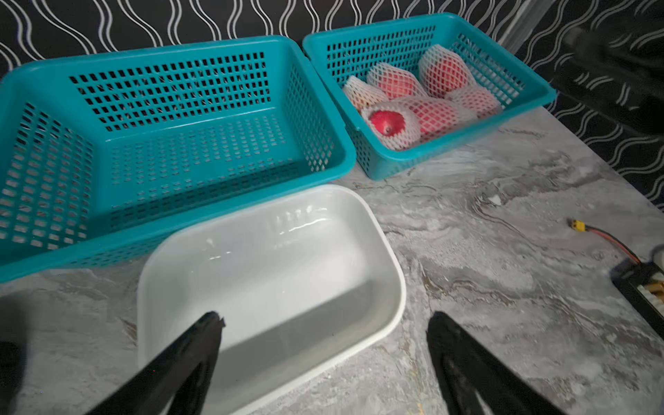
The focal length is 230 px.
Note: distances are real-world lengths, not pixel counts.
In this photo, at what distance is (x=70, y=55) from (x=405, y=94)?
482mm

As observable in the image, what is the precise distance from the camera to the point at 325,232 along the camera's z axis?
0.322 metres

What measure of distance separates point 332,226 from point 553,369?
0.306 metres

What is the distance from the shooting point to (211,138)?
0.382 m

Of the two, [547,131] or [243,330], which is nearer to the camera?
[243,330]

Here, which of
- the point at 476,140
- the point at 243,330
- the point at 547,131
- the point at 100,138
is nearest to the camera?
the point at 243,330

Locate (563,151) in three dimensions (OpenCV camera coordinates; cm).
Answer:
(47.2, -8.2, 46.2)

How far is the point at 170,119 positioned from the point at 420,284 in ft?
1.457

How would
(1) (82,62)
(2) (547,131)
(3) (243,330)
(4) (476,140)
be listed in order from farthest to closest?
1. (2) (547,131)
2. (4) (476,140)
3. (1) (82,62)
4. (3) (243,330)

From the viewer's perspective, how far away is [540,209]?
0.387m

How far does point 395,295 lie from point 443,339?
170 mm

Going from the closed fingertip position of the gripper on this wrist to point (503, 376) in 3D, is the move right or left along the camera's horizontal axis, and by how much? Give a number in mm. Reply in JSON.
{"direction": "right", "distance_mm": 49}

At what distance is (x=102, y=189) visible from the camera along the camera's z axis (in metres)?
0.320

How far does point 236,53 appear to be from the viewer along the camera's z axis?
13.57 inches

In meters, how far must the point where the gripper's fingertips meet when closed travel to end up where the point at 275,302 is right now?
0.202

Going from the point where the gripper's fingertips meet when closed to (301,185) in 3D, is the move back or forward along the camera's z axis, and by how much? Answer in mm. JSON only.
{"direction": "forward", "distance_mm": 142}

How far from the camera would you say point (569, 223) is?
379 mm

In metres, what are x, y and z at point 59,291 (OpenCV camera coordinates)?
(-0.298, 0.100, 0.258)

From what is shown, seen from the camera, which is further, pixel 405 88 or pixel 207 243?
pixel 405 88

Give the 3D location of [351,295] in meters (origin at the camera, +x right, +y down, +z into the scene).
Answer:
(0.030, 0.116, 0.289)

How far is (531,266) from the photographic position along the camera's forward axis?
0.335m

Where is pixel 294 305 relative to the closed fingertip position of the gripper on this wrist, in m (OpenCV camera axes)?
(-0.039, 0.072, 0.181)

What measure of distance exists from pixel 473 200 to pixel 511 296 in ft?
0.458

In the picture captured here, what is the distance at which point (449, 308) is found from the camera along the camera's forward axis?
0.296 meters

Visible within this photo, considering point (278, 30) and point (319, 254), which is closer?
point (319, 254)

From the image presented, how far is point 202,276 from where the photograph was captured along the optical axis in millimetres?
279

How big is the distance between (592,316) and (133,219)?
0.621m
